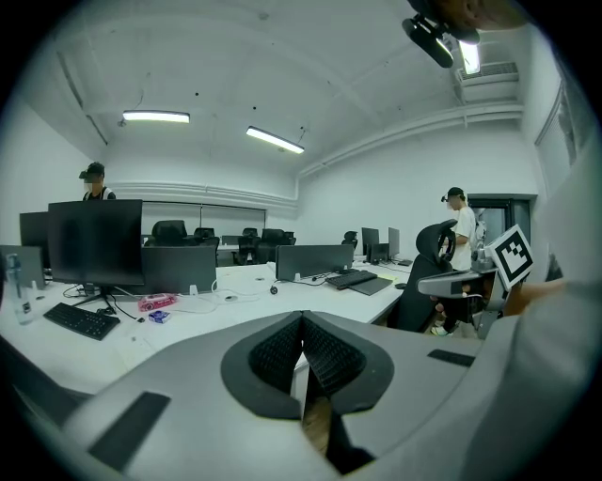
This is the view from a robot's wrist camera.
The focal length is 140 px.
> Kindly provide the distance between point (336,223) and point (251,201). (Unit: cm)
about 222.4 centimetres
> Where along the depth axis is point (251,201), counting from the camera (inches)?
about 139.0 inches
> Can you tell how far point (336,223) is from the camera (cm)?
about 319.1 centimetres
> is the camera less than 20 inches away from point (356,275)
nope
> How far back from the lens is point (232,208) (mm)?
about 3701 millimetres
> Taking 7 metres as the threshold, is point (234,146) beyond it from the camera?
nope
